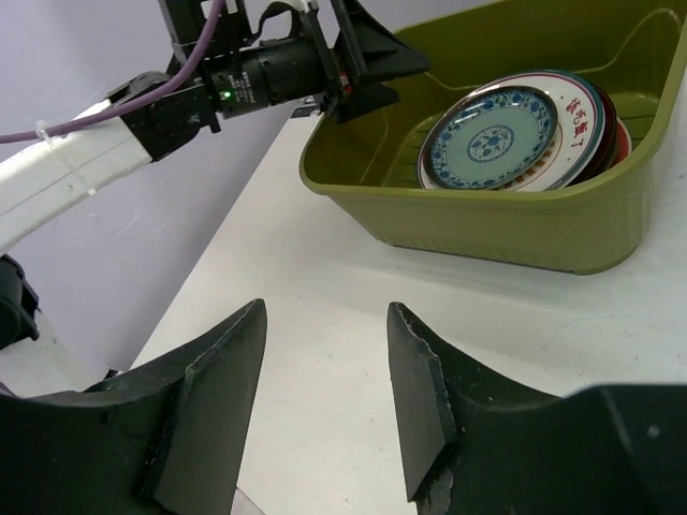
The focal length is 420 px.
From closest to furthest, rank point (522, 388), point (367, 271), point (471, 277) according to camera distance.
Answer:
point (522, 388) → point (471, 277) → point (367, 271)

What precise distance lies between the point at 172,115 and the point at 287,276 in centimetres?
37.6

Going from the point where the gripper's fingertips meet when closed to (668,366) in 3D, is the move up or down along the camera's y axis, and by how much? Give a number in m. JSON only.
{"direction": "down", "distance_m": 0.072}

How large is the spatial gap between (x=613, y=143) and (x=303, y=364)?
1.468ft

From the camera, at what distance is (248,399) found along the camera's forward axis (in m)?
0.12

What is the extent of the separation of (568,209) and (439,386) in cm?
30.0

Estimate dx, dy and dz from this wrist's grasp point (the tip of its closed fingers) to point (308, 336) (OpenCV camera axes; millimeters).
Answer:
(-44, 87, 454)

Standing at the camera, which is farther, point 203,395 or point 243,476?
point 243,476

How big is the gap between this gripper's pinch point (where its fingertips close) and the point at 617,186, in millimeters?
264

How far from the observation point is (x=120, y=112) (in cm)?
34.4

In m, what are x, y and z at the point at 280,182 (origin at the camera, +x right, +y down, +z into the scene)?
(-0.130, -0.167, 0.866)

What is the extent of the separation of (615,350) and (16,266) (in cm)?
58.9

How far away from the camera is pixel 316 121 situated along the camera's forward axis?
0.91 meters

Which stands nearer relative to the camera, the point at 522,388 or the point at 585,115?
the point at 522,388

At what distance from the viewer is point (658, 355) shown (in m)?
0.36

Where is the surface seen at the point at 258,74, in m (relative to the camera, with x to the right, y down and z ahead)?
(-0.079, -0.174, 0.385)

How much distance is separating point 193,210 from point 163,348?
301 millimetres

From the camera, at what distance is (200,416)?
0.08 meters

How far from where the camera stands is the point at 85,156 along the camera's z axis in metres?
0.35

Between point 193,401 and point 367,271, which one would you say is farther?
point 367,271

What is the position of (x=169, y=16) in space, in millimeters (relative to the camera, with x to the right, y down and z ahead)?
(-146, -207, 348)

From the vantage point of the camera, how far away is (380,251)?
2.007ft

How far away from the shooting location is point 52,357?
0.43 m

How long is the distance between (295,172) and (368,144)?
0.27 m

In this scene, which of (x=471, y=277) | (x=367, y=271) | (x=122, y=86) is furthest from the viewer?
(x=367, y=271)

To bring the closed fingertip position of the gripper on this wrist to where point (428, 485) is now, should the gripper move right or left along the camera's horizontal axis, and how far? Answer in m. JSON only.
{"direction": "right", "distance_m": 0.023}

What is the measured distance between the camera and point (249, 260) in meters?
0.79
